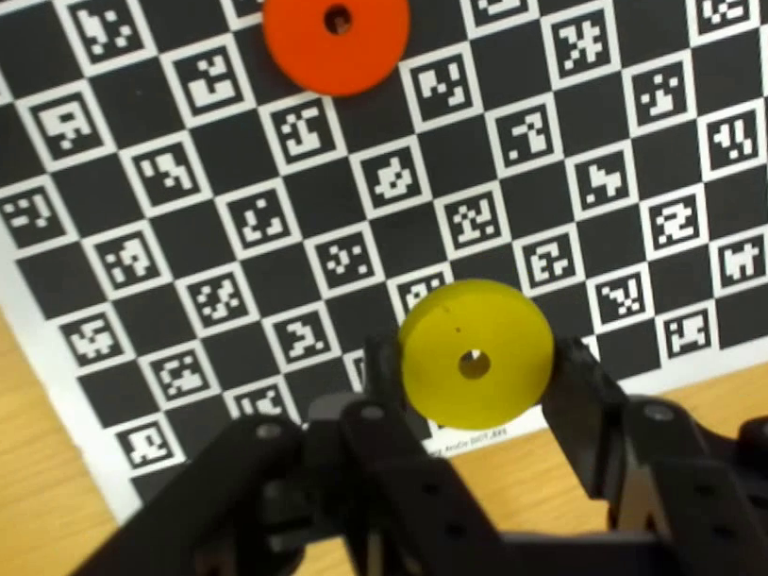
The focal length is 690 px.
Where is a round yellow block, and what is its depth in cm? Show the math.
Pixel: (474, 393)
Endpoints: (402, 354), (552, 354)
Size in pixels = 552 − 402 = 150 px
Physical size ≈ 3.5 cm
Depth = focal length × physical size ÷ size in pixels = 690 × 3.5 ÷ 150 = 16.1 cm
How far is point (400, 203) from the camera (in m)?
0.202
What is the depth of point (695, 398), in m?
0.245
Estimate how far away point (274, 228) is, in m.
0.201
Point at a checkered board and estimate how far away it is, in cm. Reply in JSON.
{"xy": [645, 143], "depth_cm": 20.2}
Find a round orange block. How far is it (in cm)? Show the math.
Pixel: (335, 8)
Endpoints: (263, 18), (409, 18)
Size in pixels = 409 − 263 = 146 px
Physical size ≈ 3.6 cm
Depth = focal length × physical size ÷ size in pixels = 690 × 3.6 ÷ 146 = 17.0 cm
